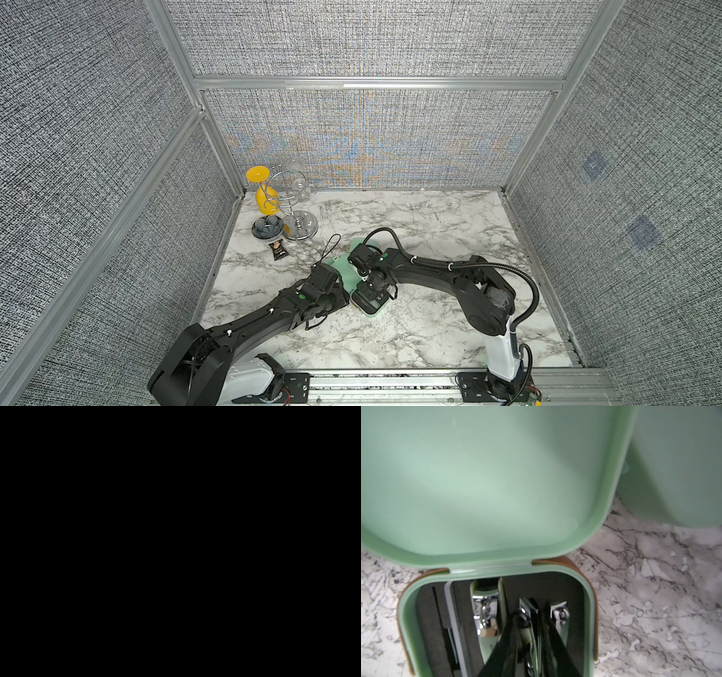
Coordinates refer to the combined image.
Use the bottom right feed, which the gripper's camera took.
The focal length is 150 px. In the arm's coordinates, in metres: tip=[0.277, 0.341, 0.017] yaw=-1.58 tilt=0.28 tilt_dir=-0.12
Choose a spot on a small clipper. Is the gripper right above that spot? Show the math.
Small clipper: pixel (560, 617)
Spot straight below the gripper: (531, 616)
Offset right in the picture ≈ 0.017 m
Offset up in the picture ≈ 0.006 m
Picture right, in the arm's axes = (cos(yaw), sin(yaw)) = (cos(-1.58), sin(-1.58)) = (-0.009, -1.000)
Picture up, in the arm's axes = (-sin(yaw), cos(yaw)) = (1.000, -0.009)
Move = offset right × picture right + offset up × picture up = 0.017 × (-0.009, -1.000) + 0.006 × (1.000, -0.009) = (0.006, -0.017) m
New position = tip + move = (0.277, 0.341) + (0.006, -0.017) = (0.283, 0.324) m
Distance to move = √(0.006² + (-0.017)²) = 0.018 m
Lined up (within 0.02 m)? 0.018 < 0.02, so yes
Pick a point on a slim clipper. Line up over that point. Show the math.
Slim clipper: pixel (526, 607)
Spot straight below the gripper: (531, 616)
Offset right in the picture ≈ -0.003 m
Offset up in the picture ≈ 0.014 m
Picture right, in the arm's axes = (cos(yaw), sin(yaw)) = (cos(-1.58), sin(-1.58)) = (-0.009, -1.000)
Picture up, in the arm's axes = (-sin(yaw), cos(yaw)) = (1.000, -0.009)
Move = offset right × picture right + offset up × picture up = -0.003 × (-0.009, -1.000) + 0.014 × (1.000, -0.009) = (0.014, 0.003) m
New position = tip + move = (0.277, 0.341) + (0.014, 0.003) = (0.291, 0.344) m
Distance to move = √(0.014² + 0.003²) = 0.014 m
Lined up before the move (within 0.02 m)? 0.014 < 0.02, so yes
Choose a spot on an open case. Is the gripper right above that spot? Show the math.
Open case: pixel (410, 617)
Spot straight below the gripper: (531, 616)
Offset right in the picture ≈ -0.067 m
Offset up in the picture ≈ 0.011 m
Picture right, in the arm's axes = (cos(yaw), sin(yaw)) = (cos(-1.58), sin(-1.58)) = (-0.009, -1.000)
Picture up, in the arm's axes = (-sin(yaw), cos(yaw)) = (1.000, -0.009)
Move = offset right × picture right + offset up × picture up = -0.067 × (-0.009, -1.000) + 0.011 × (1.000, -0.009) = (0.012, 0.067) m
New position = tip + move = (0.277, 0.341) + (0.012, 0.067) = (0.289, 0.408) m
Distance to move = √(0.012² + 0.067²) = 0.068 m
Lined up (within 0.02 m)? 0.068 ≥ 0.02, so no
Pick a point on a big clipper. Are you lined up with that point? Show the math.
Big clipper: pixel (486, 617)
Spot straight below the gripper: (531, 616)
Offset right in the picture ≈ -0.026 m
Offset up in the picture ≈ 0.010 m
Picture right, in the arm's axes = (cos(yaw), sin(yaw)) = (cos(-1.58), sin(-1.58)) = (-0.009, -1.000)
Picture up, in the arm's axes = (-sin(yaw), cos(yaw)) = (1.000, -0.009)
Move = offset right × picture right + offset up × picture up = -0.026 × (-0.009, -1.000) + 0.010 × (1.000, -0.009) = (0.010, 0.026) m
New position = tip + move = (0.277, 0.341) + (0.010, 0.026) = (0.287, 0.367) m
Distance to move = √(0.010² + 0.026²) = 0.028 m
Lined up (within 0.02 m)? 0.028 ≥ 0.02, so no
